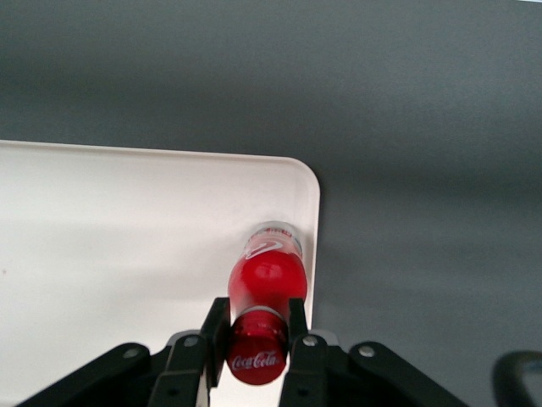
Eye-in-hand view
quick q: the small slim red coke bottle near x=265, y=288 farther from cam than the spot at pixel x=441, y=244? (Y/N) N
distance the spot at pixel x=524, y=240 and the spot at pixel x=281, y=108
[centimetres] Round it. 28 centimetres
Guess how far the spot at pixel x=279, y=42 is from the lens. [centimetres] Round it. 32 centimetres
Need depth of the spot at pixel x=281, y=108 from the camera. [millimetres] 322 millimetres
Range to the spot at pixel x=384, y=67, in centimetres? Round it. 32 centimetres
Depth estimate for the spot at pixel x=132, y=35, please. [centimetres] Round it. 32 centimetres
